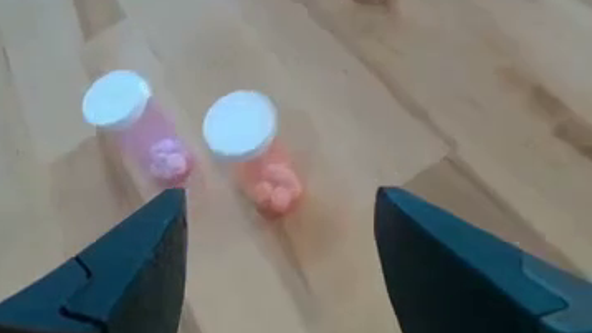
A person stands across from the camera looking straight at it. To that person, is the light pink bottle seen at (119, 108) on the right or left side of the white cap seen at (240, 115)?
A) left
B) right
B) right

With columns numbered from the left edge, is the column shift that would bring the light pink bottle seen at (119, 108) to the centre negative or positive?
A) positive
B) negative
A) positive

